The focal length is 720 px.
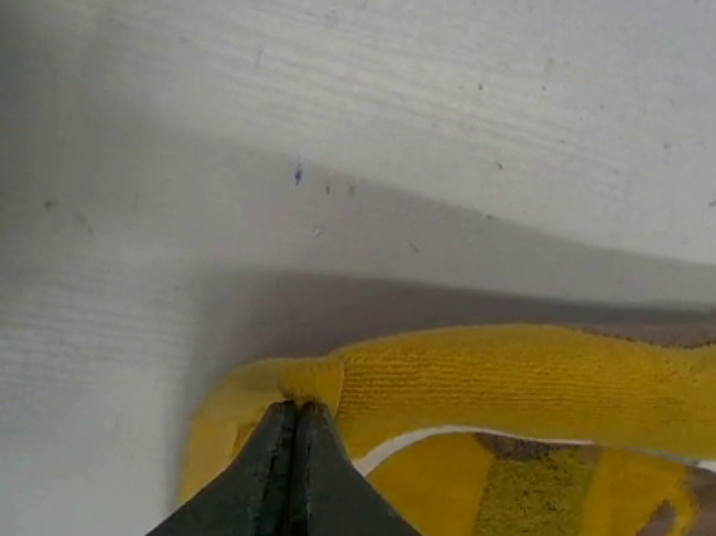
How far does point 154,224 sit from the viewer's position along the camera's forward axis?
225mm

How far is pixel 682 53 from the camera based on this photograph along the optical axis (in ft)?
0.827

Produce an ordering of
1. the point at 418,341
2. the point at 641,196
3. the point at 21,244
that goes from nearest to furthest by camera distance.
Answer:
the point at 418,341, the point at 21,244, the point at 641,196

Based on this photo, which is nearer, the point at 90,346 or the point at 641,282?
the point at 90,346

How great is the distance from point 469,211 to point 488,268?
0.87 inches

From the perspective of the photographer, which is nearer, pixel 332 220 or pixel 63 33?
pixel 63 33

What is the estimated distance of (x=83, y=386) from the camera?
9.16 inches

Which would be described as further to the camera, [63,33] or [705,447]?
[705,447]

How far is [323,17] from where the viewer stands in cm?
22.1

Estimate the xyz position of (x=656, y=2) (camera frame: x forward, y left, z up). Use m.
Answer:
(0.245, -0.101, 0.090)

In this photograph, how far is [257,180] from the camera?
0.229 metres

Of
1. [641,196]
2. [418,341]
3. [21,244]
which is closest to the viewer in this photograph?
[418,341]

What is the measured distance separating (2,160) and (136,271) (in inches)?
2.01

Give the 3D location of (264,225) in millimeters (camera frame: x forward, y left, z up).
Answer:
(233, 31, 14)

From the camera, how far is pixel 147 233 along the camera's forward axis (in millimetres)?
225

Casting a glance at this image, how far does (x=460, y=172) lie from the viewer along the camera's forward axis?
244mm

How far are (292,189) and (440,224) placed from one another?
5.3 cm

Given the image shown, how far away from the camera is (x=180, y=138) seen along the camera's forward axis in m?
0.221

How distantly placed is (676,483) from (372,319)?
14.7 cm

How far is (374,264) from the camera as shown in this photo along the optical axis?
0.245m

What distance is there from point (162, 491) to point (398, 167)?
0.459 ft

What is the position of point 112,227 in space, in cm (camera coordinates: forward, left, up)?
(22.2, 7.7, 1.3)

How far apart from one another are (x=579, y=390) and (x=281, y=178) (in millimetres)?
112
